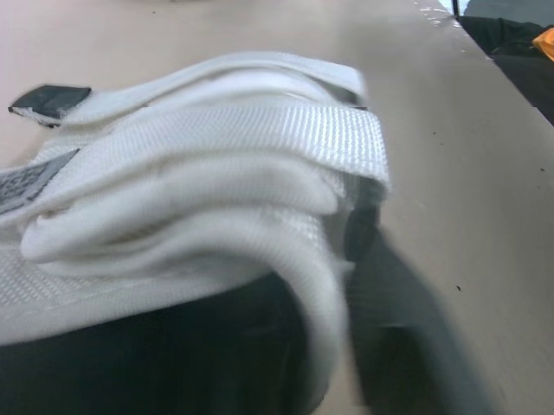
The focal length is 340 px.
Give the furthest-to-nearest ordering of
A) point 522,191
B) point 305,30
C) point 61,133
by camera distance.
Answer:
point 305,30
point 522,191
point 61,133

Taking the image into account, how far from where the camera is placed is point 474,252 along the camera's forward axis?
0.136 metres

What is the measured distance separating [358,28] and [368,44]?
29 mm

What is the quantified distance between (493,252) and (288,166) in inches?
4.75

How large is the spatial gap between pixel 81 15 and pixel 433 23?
0.291 metres

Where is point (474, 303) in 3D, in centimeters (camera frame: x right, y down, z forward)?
(7.1, 3.6, 12.2)

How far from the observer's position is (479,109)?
0.680 ft

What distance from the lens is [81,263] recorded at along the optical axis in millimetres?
63

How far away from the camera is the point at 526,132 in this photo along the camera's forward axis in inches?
7.62

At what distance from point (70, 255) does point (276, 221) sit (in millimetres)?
39

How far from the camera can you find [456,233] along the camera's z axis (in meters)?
0.142

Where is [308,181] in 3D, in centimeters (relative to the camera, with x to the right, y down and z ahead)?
(0.5, -0.4, 5.7)

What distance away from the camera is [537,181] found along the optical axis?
16.7 cm

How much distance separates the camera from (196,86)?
0.091m

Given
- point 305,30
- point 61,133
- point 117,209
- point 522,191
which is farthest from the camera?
point 305,30

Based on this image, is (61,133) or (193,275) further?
(61,133)

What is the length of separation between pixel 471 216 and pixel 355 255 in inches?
4.26

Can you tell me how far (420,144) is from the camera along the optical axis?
0.591ft

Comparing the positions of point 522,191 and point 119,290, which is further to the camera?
point 522,191

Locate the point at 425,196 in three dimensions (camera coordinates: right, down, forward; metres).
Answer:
(0.067, -0.003, 0.155)

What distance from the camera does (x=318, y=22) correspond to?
0.277m

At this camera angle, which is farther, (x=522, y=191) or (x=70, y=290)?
(x=522, y=191)
